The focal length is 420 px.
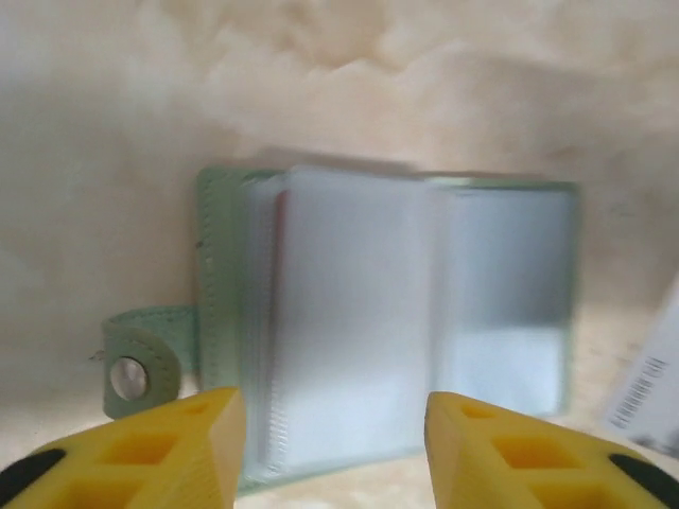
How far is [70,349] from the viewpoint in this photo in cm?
11.5

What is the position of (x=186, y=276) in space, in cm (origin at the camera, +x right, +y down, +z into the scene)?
(-4.4, 0.5, 12.6)

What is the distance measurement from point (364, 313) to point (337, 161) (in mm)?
52

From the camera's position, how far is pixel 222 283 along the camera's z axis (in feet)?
0.40

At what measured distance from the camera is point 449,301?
0.509 ft

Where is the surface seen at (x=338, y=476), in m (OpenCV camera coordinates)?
(0.002, 0.079, 0.150)

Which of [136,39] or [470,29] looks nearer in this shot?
[136,39]

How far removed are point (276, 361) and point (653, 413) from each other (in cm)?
11.2

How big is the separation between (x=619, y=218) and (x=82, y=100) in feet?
0.75

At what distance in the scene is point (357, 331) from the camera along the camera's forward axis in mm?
140

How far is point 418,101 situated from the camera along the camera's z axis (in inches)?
6.09

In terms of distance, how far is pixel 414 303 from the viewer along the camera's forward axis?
14.9 centimetres

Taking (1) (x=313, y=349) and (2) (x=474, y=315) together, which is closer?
(1) (x=313, y=349)

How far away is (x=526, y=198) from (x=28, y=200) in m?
0.17

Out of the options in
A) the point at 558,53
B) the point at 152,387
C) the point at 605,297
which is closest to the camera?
the point at 152,387

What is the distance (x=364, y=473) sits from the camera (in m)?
0.15

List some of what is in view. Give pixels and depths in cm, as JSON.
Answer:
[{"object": "card holder", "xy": [499, 308], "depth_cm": 16.5}]

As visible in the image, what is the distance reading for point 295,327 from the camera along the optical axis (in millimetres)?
132
